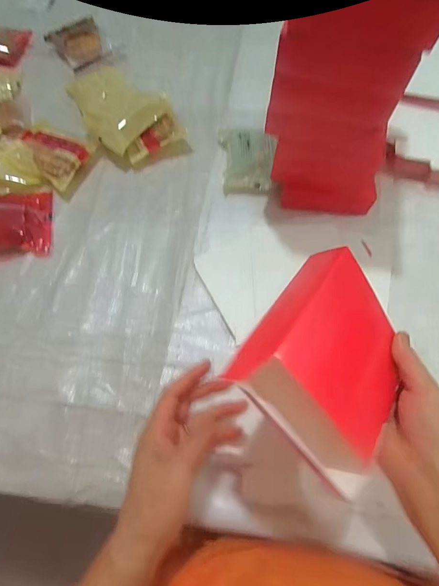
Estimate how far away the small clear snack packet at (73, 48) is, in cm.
66.3
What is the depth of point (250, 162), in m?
0.538
